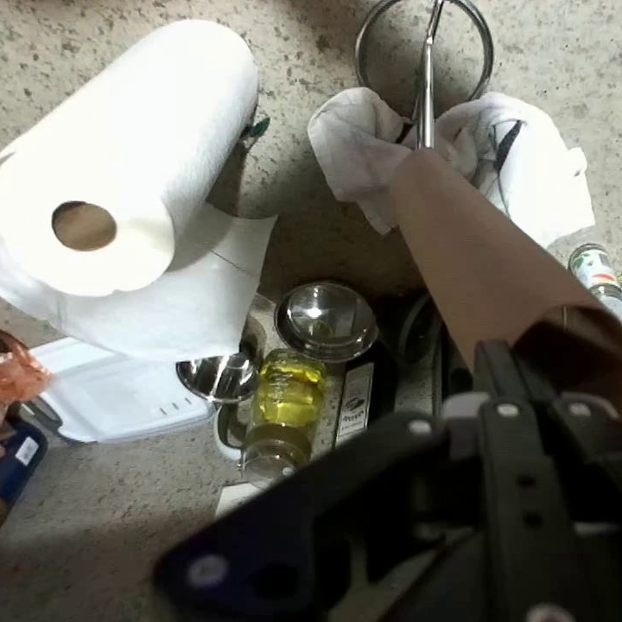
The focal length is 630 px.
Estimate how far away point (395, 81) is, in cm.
62.9
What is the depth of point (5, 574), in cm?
82.3
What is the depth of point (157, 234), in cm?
42.6
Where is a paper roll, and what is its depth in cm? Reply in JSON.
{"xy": [128, 266], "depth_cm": 44.3}
